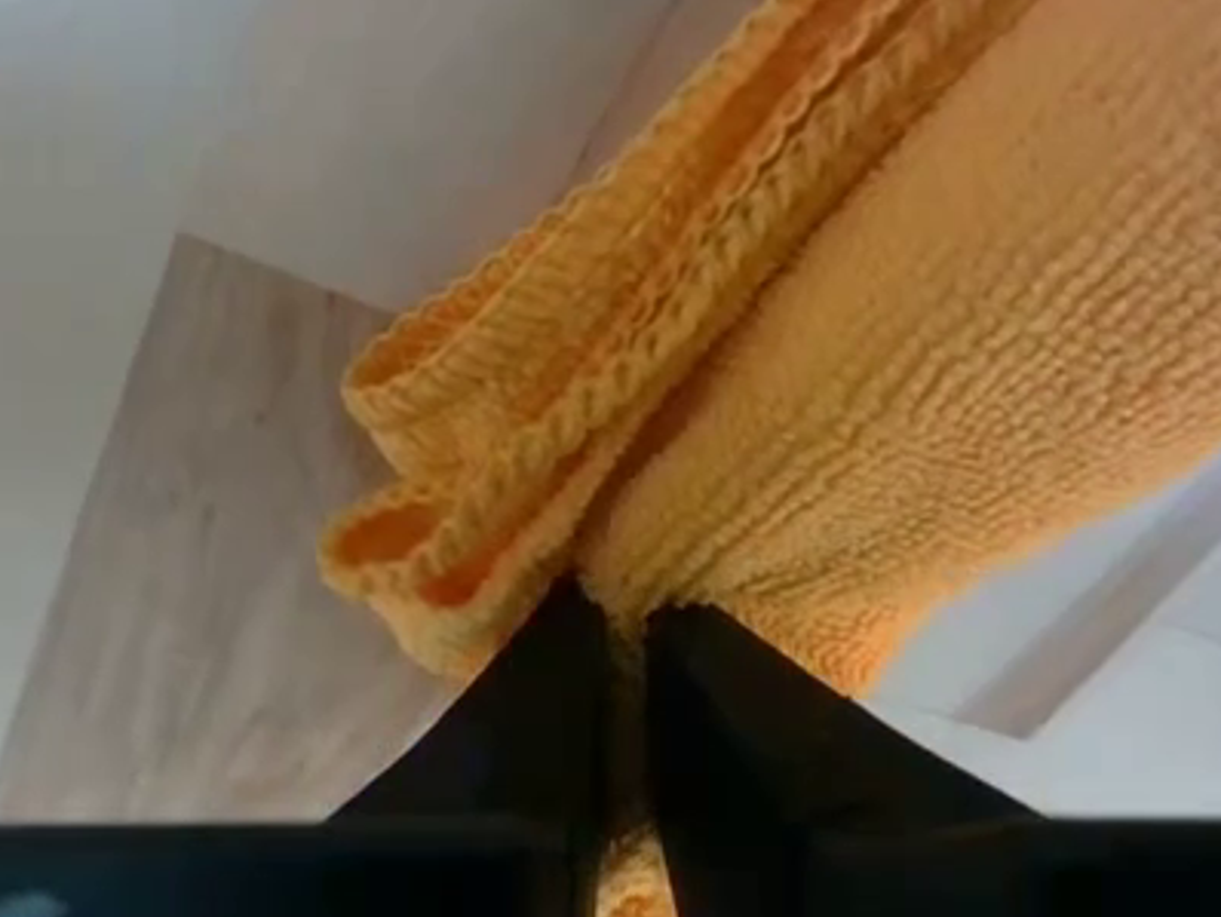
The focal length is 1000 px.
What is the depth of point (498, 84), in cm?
8.9
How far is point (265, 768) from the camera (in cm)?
13.1
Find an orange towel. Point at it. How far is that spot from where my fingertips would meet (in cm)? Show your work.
Where the fingertips would meet: at (613, 626), depth: about 11.0 cm
Orange towel: at (1053, 194), depth: about 8.5 cm
Forward = object depth - fingertip depth = 8.5 - 11.0 = -2.5 cm
Right of the fingertips: about 3.6 cm
Down from the fingertips: about -4.1 cm
Total distance = sqrt(forward^2 + right^2 + down^2) = sqrt((-2.5)^2 + 3.6^2 + (-4.1)^2) = 6.0 cm
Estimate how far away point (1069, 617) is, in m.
0.13
